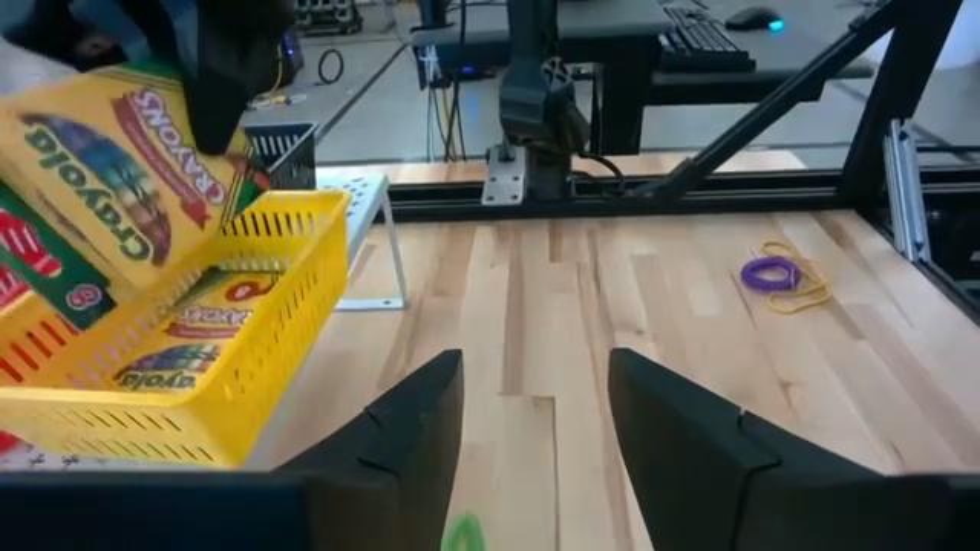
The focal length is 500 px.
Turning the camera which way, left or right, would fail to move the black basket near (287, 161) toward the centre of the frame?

right

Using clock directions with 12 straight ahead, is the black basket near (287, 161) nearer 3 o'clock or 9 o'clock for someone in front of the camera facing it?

3 o'clock

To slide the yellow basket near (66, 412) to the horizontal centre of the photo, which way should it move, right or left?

right

